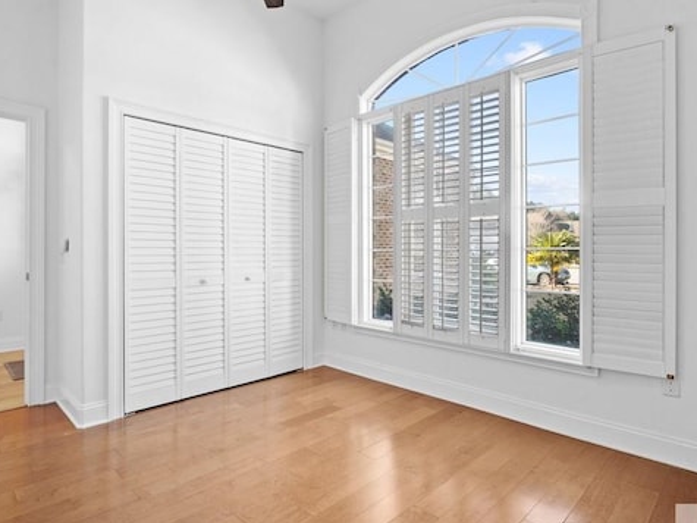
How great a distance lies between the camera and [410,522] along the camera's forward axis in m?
1.88

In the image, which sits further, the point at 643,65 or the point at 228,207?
the point at 228,207

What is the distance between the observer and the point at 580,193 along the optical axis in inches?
103

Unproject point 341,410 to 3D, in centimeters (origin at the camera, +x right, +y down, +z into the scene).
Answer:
(-5, 105, 318)

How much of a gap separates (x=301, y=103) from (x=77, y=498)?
339cm

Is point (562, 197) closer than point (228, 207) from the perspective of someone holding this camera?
Yes

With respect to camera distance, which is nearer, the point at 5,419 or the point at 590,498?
the point at 590,498

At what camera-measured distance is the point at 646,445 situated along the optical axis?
7.96ft

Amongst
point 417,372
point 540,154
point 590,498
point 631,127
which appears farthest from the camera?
point 417,372

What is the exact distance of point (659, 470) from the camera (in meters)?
2.28

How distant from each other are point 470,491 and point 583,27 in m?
2.66

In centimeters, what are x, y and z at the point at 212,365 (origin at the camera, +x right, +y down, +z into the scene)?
(-107, 81, 355)

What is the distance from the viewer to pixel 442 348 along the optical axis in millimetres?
3397

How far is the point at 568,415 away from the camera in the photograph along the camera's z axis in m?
2.72

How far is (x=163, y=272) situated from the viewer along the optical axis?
328cm

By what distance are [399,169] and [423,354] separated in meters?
1.50

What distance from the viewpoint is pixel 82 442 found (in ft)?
8.80

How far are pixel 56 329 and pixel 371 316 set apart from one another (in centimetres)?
250

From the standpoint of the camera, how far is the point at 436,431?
9.22ft

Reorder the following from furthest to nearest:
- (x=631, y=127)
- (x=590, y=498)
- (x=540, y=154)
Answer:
(x=540, y=154)
(x=631, y=127)
(x=590, y=498)

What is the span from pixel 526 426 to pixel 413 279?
131 cm

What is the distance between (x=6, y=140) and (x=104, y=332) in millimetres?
3523

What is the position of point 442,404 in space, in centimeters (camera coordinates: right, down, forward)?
(69, 105, 326)
